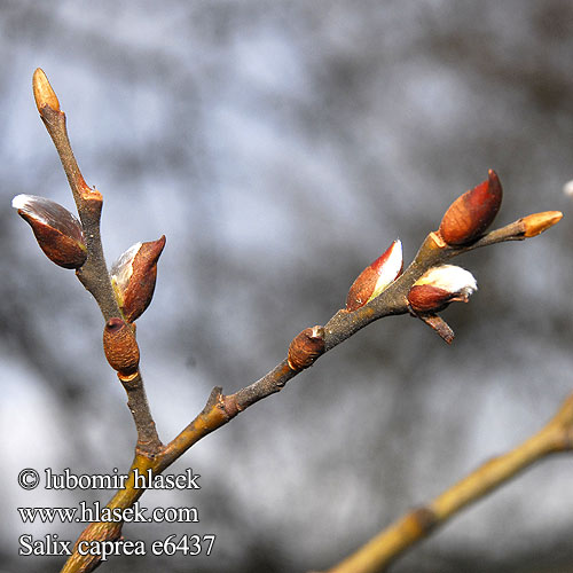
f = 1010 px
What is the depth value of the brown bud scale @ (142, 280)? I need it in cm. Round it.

14 centimetres

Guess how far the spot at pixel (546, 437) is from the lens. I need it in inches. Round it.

4 inches

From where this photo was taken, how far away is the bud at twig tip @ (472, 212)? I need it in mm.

123 millimetres

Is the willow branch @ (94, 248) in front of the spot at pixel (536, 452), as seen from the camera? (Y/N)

N

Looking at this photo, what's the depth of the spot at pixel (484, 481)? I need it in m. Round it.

0.09 metres

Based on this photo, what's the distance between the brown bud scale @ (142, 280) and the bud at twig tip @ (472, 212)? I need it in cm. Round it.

5 centimetres

